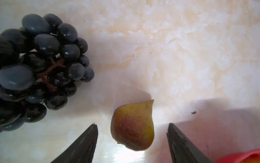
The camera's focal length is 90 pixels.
Relative to the gripper, how far over to the left or right is the fig @ column 133, row 112? Give it in cm. Answer in a sentence.
To line the gripper up with the fig @ column 133, row 112, it needs to move 0.3 cm to the right.

need the TCP aimed at the fig @ column 133, row 112, camera frame up or down? Answer in a sentence.
Pointing the TCP at the fig @ column 133, row 112 means moving it in the image up.

How much does the wrist need to advance for the fingertips to be even with the fig @ column 133, row 112? Give it in cm. Answer in a sentence.
The forward offset of the fig @ column 133, row 112 from the gripper's fingertips along the gripper's axis is 0.6 cm.

